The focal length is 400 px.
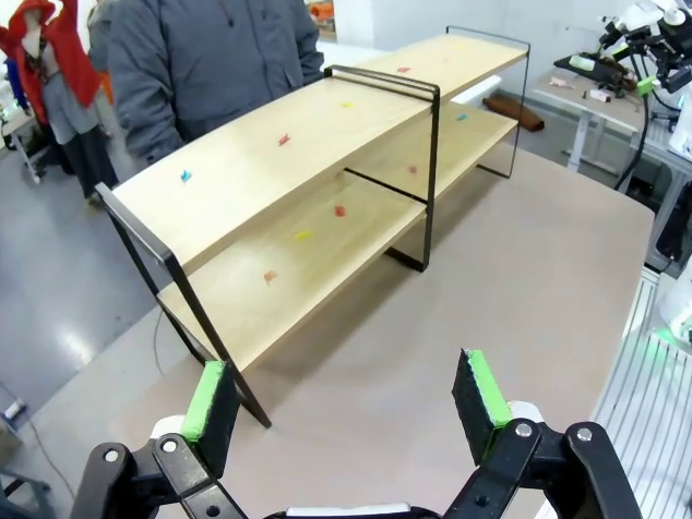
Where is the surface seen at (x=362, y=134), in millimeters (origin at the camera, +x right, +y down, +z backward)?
(20, -147, -449)

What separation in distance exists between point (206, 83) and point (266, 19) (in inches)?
8.17

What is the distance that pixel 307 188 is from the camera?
394mm

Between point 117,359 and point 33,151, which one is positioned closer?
point 117,359

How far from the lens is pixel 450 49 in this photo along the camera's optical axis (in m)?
0.72

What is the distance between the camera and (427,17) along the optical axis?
2848 mm

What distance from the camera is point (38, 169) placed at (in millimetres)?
3082

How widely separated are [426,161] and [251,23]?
1.646ft

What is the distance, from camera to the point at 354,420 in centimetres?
54.9

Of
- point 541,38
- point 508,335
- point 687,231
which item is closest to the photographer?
point 508,335

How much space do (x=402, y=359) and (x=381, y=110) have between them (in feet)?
1.24

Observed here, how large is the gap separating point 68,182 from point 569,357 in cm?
370.4

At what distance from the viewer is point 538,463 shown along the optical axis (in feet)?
0.28

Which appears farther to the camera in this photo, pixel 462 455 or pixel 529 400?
pixel 529 400

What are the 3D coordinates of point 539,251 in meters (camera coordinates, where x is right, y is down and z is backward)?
(0.403, -0.018, -0.759)

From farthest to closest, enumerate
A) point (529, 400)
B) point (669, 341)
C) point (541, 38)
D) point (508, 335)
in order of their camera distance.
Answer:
point (541, 38)
point (669, 341)
point (508, 335)
point (529, 400)

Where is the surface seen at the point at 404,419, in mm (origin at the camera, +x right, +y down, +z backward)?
(85, 233, -543)

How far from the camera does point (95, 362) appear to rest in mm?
1568

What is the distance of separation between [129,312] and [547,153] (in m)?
3.00

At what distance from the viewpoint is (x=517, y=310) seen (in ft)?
2.18

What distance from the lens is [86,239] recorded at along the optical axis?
2.24 m

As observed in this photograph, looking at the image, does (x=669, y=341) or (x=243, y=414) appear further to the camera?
(x=669, y=341)

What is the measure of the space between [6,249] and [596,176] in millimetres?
4473
